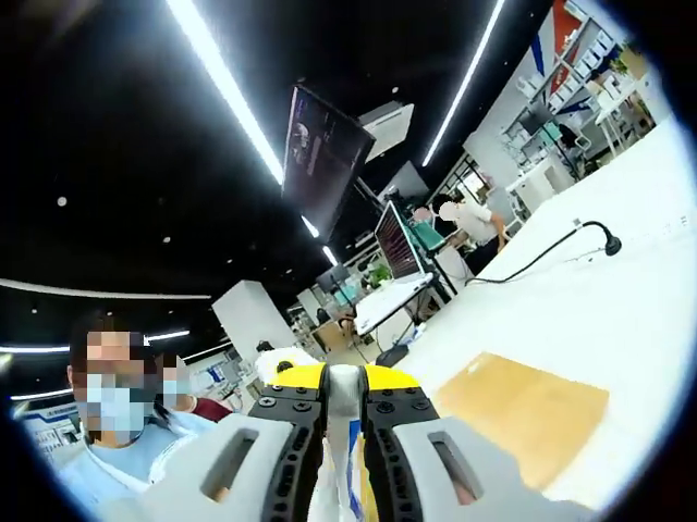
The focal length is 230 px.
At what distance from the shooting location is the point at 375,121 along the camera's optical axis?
258.0 cm

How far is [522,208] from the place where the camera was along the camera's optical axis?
262.0cm

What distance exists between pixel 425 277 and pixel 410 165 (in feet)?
4.994

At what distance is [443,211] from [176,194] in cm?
276.2

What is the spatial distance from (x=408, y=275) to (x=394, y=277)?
0.207 metres

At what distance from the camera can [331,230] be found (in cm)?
97.2

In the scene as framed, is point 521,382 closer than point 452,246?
Yes

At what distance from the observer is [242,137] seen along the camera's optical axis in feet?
6.390

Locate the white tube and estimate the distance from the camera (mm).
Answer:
[344,419], 95 mm

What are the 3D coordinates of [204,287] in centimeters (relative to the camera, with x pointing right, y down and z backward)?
(-269.6, 51.3, -377.0)

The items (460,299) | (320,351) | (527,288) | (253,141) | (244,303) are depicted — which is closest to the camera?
(527,288)

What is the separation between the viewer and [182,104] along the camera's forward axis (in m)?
1.183

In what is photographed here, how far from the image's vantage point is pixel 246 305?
14.082ft

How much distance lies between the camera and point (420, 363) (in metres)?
0.424

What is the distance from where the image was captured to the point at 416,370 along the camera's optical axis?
40.9 cm

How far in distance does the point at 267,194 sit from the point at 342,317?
103.42 inches

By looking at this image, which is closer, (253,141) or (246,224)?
(253,141)

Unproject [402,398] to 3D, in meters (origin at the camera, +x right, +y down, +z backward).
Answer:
(0.020, 0.050, -0.071)

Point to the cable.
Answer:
(555, 244)
